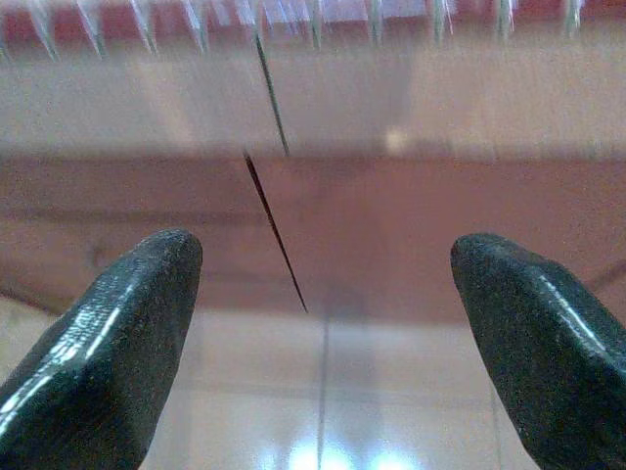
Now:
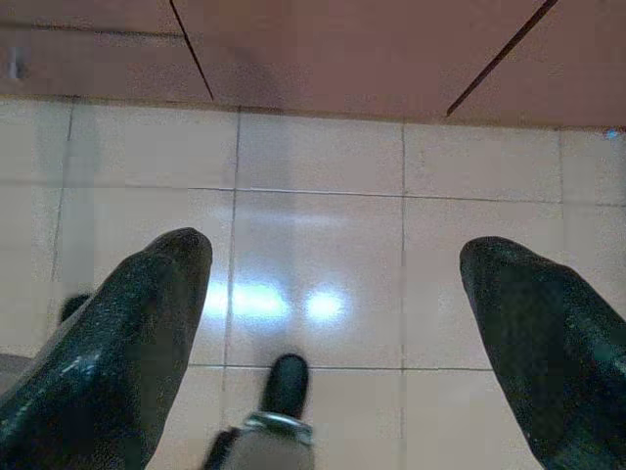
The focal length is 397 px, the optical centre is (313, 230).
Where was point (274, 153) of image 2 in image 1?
[360, 355]
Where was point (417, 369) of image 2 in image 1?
out of view
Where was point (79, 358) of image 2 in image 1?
on the gripper
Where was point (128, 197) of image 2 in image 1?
[224, 399]
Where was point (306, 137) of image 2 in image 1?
[390, 339]
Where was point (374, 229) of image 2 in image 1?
[467, 439]
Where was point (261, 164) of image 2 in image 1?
[348, 366]
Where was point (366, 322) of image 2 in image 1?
out of view
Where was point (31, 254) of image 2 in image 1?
hidden
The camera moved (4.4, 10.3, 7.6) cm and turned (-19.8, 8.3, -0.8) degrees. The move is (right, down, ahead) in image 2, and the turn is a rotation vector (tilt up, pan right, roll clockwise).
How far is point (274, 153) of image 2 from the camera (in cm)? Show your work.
In image 1: (360, 355)
Lens distortion: small
Without the rotation = (360, 355) rotated by (19.8, -8.3, 0.8) degrees = (300, 214)
Shift in y = 214 - 153 = 61 px
Pixels from centre = 214 - 230 = -16 px
Depth = (focal length × move down - pixels from centre × move ahead) / shift = (397 × 10.3 - (-16) × 7.6) / 61 = (4089.1 - (-121.6)) / 61 = 4210.7 / 61 = 69.0 cm
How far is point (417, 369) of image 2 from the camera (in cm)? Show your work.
In image 1: out of view, so can't triangulate
Depth by eye ≈ 65.5 cm
